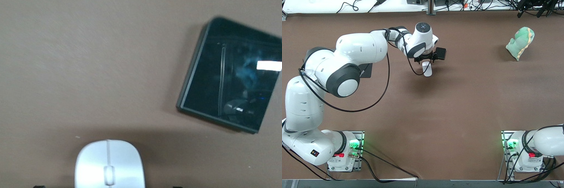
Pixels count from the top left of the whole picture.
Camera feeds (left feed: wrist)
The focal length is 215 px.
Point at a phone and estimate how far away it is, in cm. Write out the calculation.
Position in the image: (232, 82)
Endpoints: (215, 122), (249, 27)
Apparent span = √((249 - 215)² + (122 - 27)²) = 101 px
Physical span ≈ 8.0 cm
Distance from the camera = focal length × physical span / apparent span = 215 × 8.0 / 101 = 17.0 cm
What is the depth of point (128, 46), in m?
0.185
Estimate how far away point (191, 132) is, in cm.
19.3
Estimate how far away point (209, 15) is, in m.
0.184
